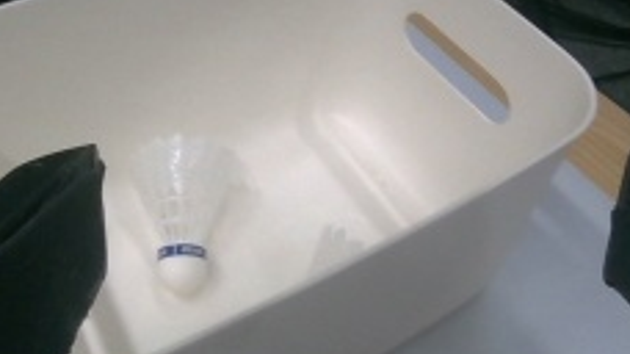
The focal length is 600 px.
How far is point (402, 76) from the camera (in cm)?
35.8
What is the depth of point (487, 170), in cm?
32.2
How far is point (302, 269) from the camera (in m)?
0.345
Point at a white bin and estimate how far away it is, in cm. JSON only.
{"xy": [302, 42], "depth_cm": 37.5}
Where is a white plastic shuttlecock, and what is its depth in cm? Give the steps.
Location: (180, 164)
Opposite edges: (183, 136), (183, 294)
Size in pixels = 294 - 136 = 158 px
True size ~ 8.4 cm
Distance = focal length * true size / size in pixels = 600 * 8.4 / 158 = 31.9 cm
